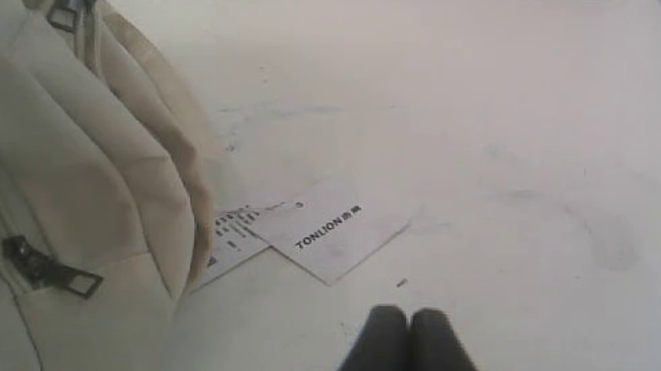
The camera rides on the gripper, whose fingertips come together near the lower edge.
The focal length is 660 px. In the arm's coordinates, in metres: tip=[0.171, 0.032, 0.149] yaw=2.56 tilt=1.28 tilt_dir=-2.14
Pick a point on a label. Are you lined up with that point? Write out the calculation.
Label: pixel (332, 227)
Going straight down, the gripper lands: below the image
Error right in the image ~ -0.046 m
Error up in the image ~ 0.215 m
Image right, in the arm's axes = (cos(yaw), sin(yaw)) = (cos(2.56), sin(2.56)) = (-0.836, 0.549)
Image up, in the arm's axes = (-sin(yaw), cos(yaw)) = (-0.549, -0.836)
Move = error right * image right + error up * image up = -0.046 * (-0.836, 0.549) + 0.215 * (-0.549, -0.836) = (-0.080, -0.205) m
Goal = tip + move = (0.171, 0.032) + (-0.080, -0.205) = (0.091, -0.173) m
Distance to move = sqrt((-0.080)**2 + (-0.205)**2) = 0.220 m
Lined up (within 0.02 m)? 0.220 >= 0.02, so no
